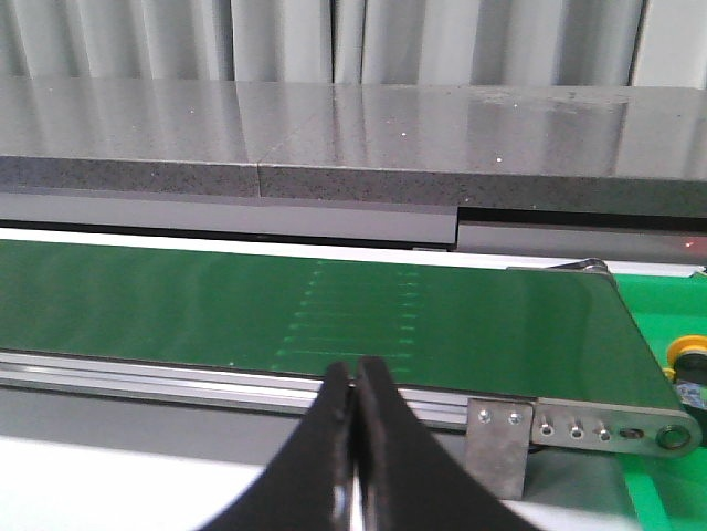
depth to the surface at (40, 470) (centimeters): 34.1
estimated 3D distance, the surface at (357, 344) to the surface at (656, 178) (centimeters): 38.4
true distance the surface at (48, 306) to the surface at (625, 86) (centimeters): 109.4
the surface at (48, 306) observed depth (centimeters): 37.9
